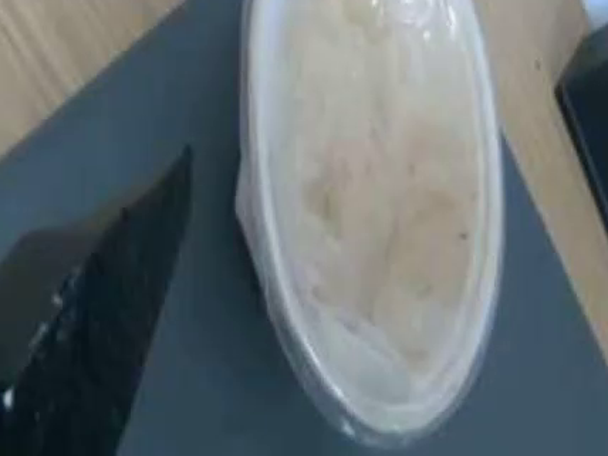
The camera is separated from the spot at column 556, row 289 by 487mm.
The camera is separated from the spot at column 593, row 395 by 493mm.
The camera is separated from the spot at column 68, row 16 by 274mm.
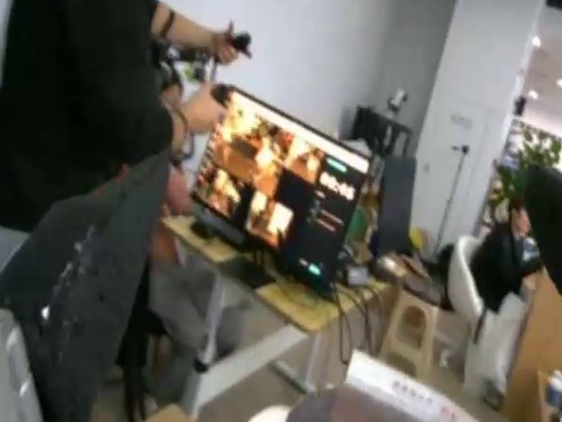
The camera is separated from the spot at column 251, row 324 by 2243mm.
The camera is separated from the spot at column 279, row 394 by 2619mm.
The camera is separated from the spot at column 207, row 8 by 3222mm.
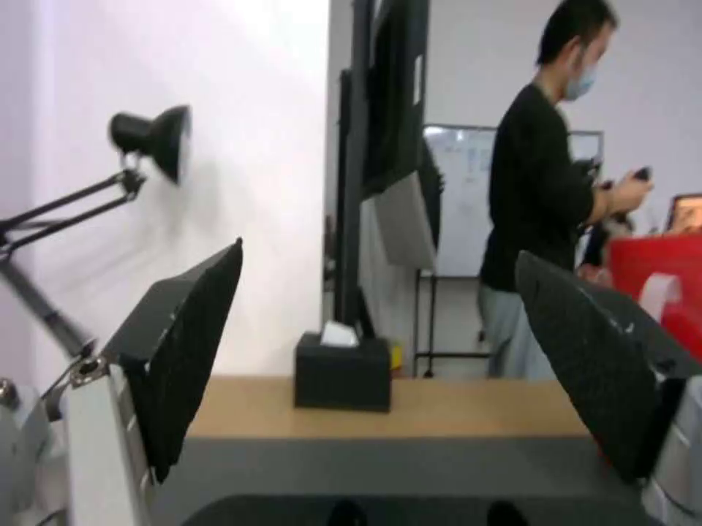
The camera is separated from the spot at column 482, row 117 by 2822mm.
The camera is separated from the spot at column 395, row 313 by 2948mm.
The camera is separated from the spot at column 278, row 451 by 558mm.
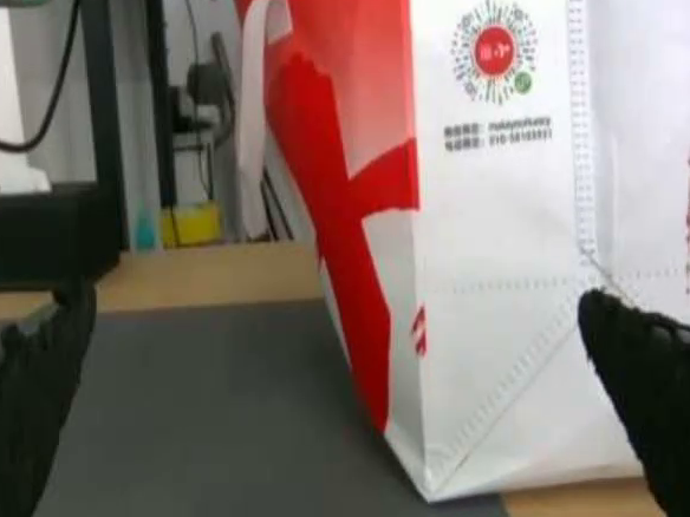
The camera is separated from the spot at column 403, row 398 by 334mm.
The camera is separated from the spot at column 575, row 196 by 319mm.
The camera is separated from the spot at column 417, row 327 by 322mm.
